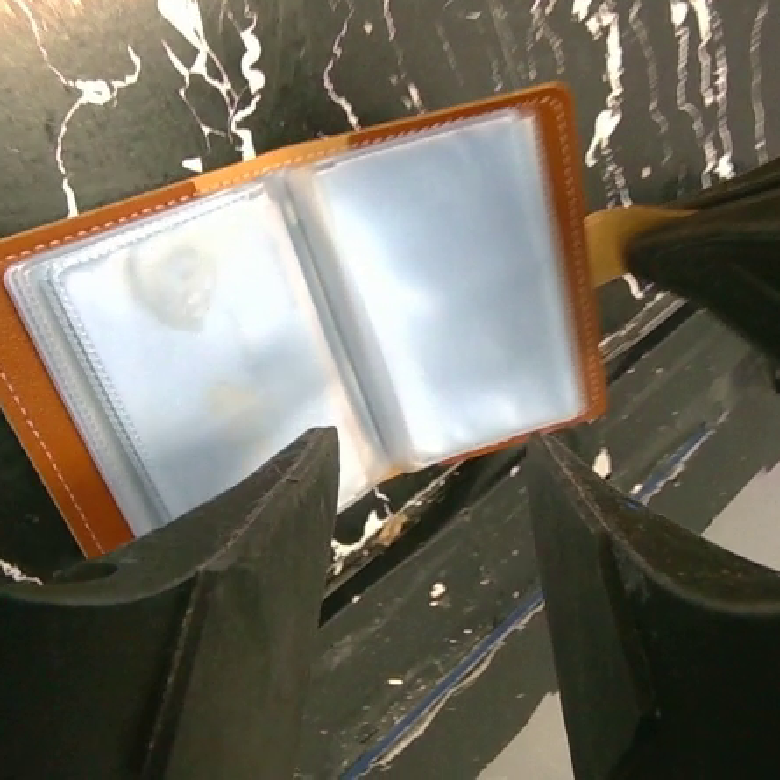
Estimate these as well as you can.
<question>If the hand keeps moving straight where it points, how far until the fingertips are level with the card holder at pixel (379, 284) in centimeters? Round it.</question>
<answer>5 cm</answer>
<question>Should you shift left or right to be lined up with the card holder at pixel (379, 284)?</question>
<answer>left</answer>
